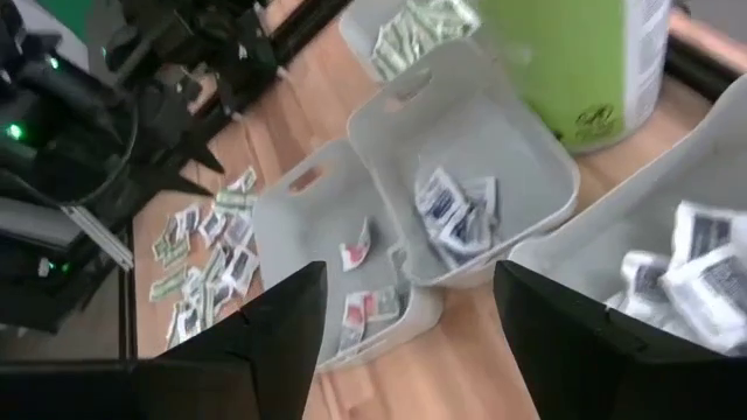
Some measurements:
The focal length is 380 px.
- gripper lateral delta to the small white packet at <354, 252>: Left by 39 millimetres.
- the small white packet at <354, 252> forward separation from the jaw tips along the gripper's axis: 267 millimetres.
